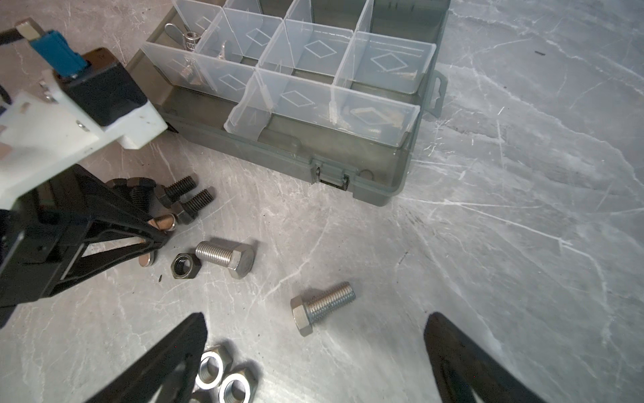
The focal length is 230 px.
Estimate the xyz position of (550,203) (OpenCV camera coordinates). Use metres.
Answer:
(0.206, 0.007, 0.197)

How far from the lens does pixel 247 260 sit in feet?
0.637

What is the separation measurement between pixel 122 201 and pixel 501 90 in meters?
0.379

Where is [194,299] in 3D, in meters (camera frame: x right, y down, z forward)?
(-0.107, 0.087, 0.201)

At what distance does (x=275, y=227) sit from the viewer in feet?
0.707

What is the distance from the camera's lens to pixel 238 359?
0.182 meters

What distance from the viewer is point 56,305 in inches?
8.36

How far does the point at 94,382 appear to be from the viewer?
0.188m

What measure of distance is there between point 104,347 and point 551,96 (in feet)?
1.572

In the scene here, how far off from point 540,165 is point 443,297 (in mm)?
149

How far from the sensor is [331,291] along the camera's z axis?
0.184m

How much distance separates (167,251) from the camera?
21.8cm

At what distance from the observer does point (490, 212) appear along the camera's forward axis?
0.654 feet

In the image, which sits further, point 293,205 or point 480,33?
point 480,33

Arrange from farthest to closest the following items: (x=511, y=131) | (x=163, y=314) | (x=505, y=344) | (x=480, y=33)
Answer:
1. (x=480, y=33)
2. (x=511, y=131)
3. (x=163, y=314)
4. (x=505, y=344)

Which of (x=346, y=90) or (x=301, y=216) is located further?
(x=301, y=216)

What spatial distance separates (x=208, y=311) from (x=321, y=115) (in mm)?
198
